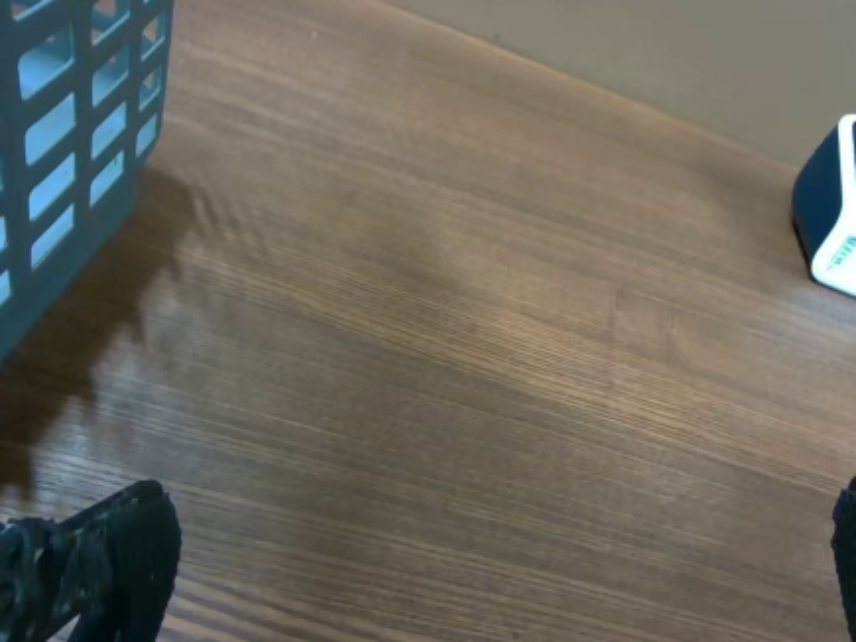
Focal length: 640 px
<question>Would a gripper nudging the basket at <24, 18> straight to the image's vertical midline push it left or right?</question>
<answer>Right</answer>
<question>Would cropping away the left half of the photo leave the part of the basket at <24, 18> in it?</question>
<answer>No</answer>
